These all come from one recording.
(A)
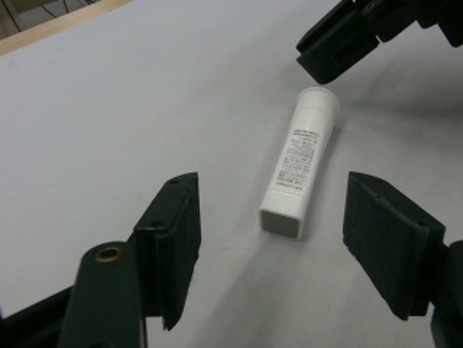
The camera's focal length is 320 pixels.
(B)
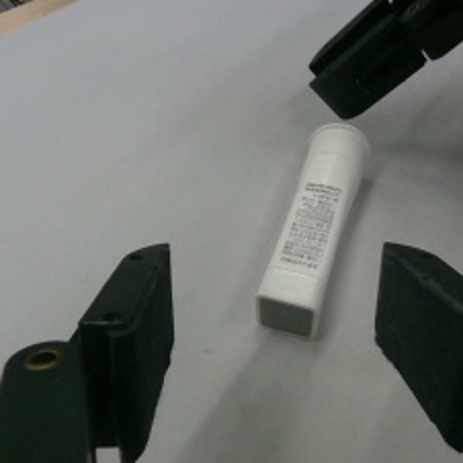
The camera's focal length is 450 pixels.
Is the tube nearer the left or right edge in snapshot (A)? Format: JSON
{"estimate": "right"}
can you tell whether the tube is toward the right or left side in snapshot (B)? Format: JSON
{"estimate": "right"}
